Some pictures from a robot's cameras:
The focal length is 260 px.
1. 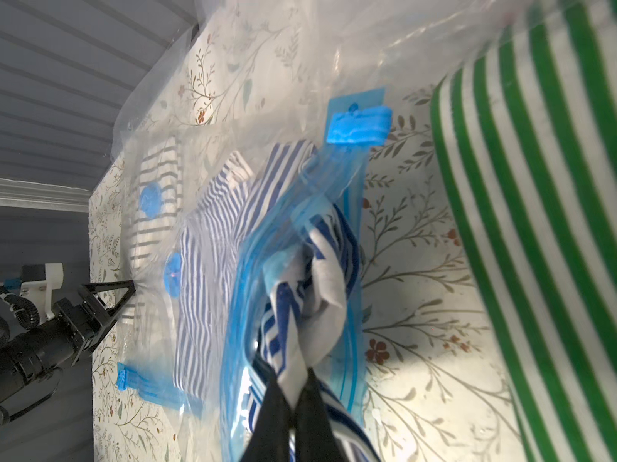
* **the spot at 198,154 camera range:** 32.6 cm
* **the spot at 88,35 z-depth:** 34.4 cm
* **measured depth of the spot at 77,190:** 66.6 cm
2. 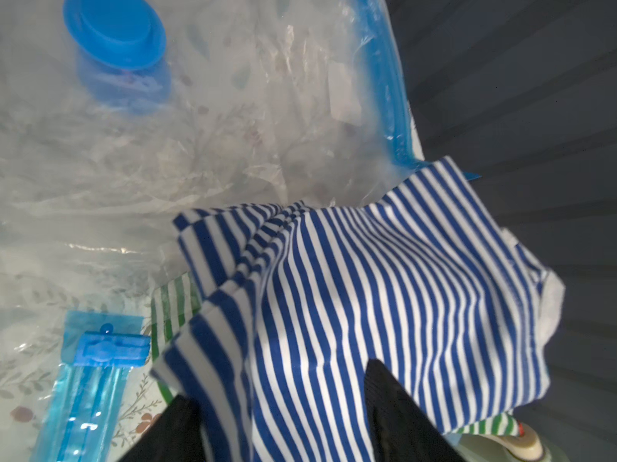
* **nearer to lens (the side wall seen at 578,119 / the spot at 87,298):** The spot at 87,298
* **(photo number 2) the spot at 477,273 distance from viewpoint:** 19.2 cm
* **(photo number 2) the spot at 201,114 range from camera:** 19.2 cm
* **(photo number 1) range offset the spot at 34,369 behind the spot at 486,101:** 19.5 cm
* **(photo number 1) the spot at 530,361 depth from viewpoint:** 10.2 cm
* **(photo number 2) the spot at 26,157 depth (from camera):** 14.0 cm
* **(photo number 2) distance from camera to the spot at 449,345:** 18.3 cm
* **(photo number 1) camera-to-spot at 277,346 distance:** 8.7 cm
